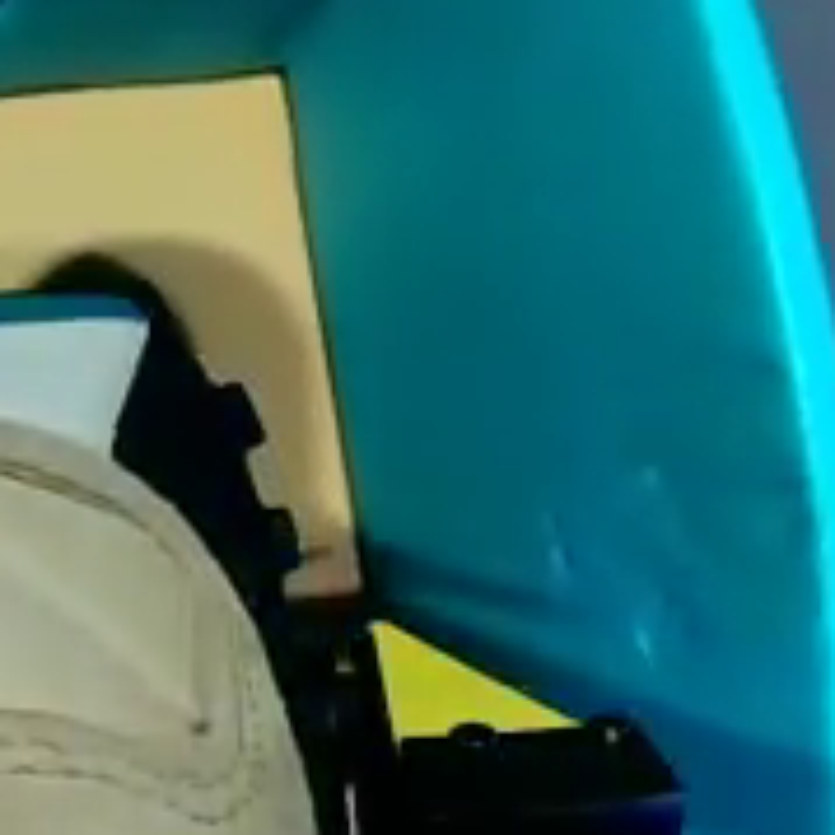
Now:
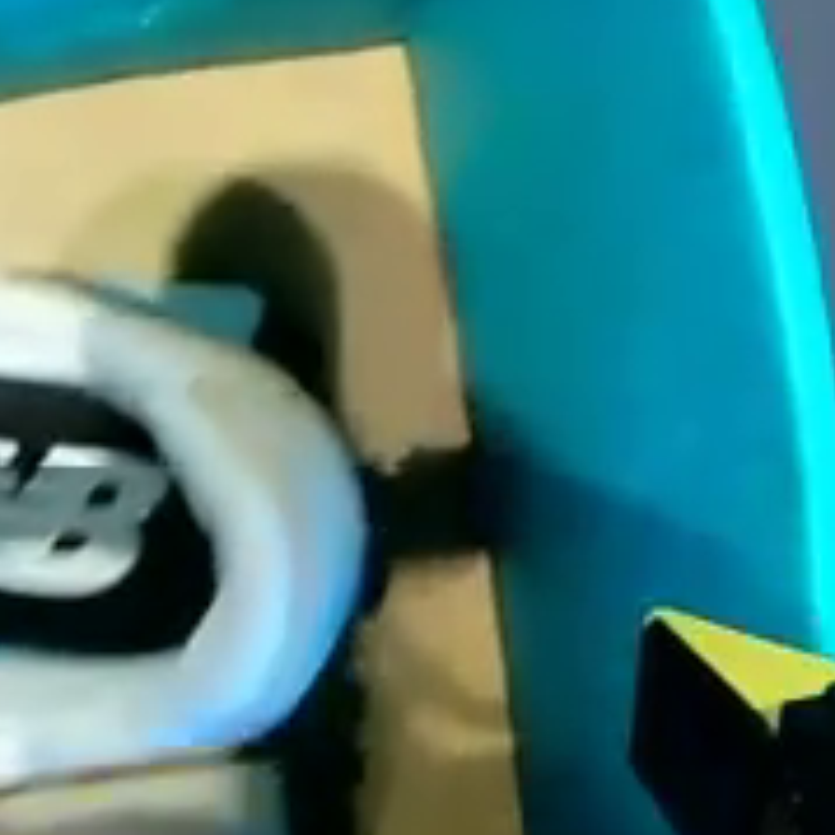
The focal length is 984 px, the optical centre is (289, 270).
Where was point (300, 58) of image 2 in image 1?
[169, 80]
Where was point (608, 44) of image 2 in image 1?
[547, 23]
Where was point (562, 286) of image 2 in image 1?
[477, 328]
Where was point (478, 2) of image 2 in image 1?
out of view
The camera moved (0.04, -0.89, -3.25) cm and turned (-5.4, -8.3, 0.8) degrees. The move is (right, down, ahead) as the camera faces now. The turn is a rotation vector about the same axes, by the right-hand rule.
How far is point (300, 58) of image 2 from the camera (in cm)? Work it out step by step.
In image 1: (169, 80)
Lens distortion: small
Corrected for the turn = (169, 80) rotated by (5.4, 8.3, -0.8) degrees = (308, -16)
Parallax in y = -16 - 58 = -74 px
Pixels from centre = -16 - 270 = -286 px
Depth = (focal length * move down - pixels from centre * move ahead) / parallax = (984 * (-0.89) - (-286) * (-3.25)) / (-74) = (-875.76 - 929.5) / (-74) = -1805.26 / (-74) = 24.4 cm
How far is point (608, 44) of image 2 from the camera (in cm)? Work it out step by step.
In image 1: (547, 23)
Lens distortion: too large to triangulate
Depth by eye ≈ 14.7 cm
